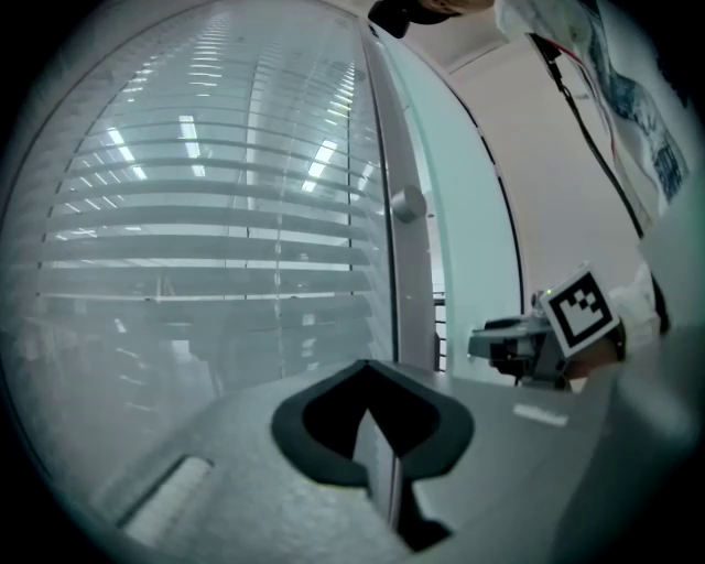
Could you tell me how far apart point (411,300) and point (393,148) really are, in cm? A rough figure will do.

15 centimetres

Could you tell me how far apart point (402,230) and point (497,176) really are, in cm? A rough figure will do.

99 centimetres

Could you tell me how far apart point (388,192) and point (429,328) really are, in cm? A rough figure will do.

12 centimetres

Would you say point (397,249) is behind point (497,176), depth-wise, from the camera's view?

no

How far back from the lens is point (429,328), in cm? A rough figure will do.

13 centimetres

